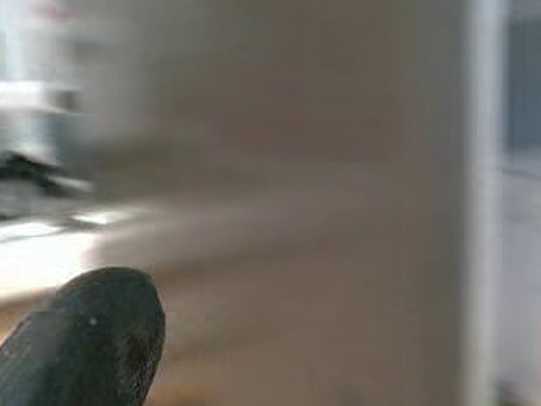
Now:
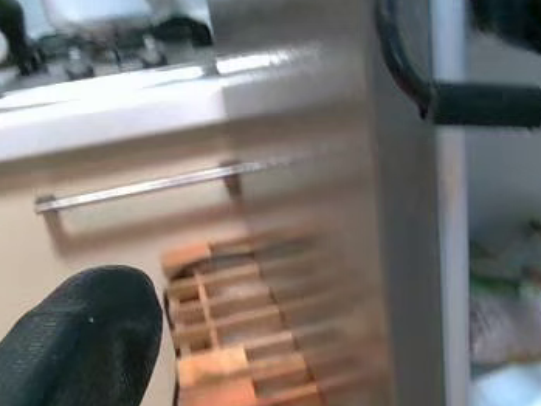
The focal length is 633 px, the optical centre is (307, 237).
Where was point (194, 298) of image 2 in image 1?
out of view
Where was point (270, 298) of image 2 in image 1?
out of view
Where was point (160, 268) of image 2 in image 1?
out of view
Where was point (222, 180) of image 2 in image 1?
hidden
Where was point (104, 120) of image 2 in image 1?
out of view
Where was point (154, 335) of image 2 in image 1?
on the gripper
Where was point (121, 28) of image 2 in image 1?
out of view
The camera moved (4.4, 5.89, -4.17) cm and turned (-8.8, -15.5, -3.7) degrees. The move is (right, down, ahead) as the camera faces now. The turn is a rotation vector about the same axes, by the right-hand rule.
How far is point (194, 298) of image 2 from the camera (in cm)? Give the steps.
Match in image 1: out of view, so can't triangulate
Depth ≈ 59.1 cm
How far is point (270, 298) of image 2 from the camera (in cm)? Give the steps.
Match in image 1: out of view, so can't triangulate
Depth ≈ 55.7 cm
